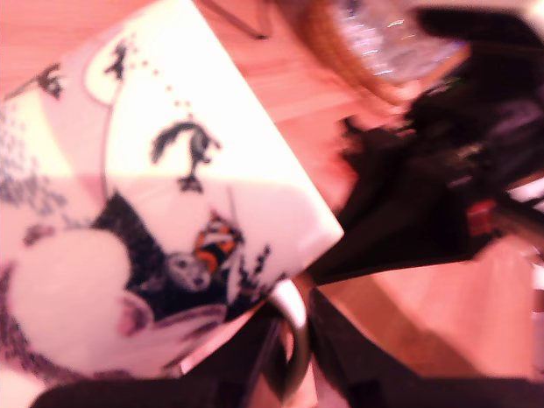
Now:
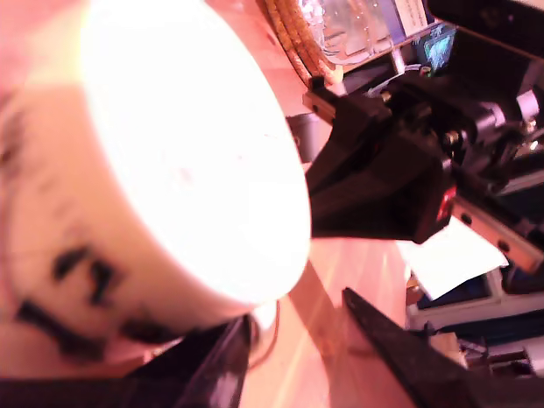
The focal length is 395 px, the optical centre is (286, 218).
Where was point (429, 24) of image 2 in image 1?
hidden
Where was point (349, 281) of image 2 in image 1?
[450, 291]
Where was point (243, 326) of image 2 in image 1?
on the gripper
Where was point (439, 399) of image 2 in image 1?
on the gripper
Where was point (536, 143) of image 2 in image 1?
out of view
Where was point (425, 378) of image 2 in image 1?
on the gripper
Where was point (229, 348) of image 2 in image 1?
on the gripper
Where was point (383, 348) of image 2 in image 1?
on the gripper
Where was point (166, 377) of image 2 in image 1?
on the gripper
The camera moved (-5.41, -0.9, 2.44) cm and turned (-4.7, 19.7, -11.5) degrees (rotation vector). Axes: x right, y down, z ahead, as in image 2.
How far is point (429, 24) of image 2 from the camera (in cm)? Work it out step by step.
In image 1: hidden, so can't triangulate
Depth ≈ 42.0 cm
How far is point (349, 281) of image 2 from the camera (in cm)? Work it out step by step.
In image 1: (450, 291)
Lens distortion: small
With the camera's turn undone = (450, 291) rotated by (4.7, -19.7, 11.5) degrees = (292, 269)
Shift in x = 292 − 349 = -57 px
Pixels from centre = 292 − 286 = 6 px
Depth = (focal length × move right − pixels from centre × move ahead) / shift = (395 × (-5.41) − 6 × 2.44) / (-57) = (-2136.95 − 14.64) / (-57) = -2151.59 / (-57) = 37.7 cm
